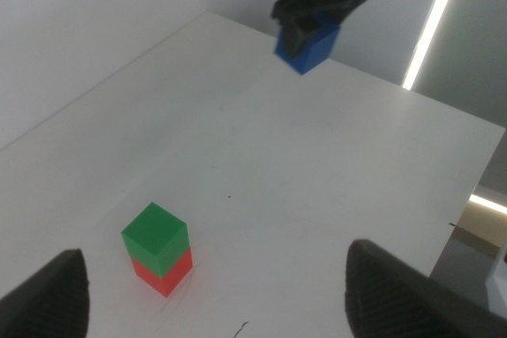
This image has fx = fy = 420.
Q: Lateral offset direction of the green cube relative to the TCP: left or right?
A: Left
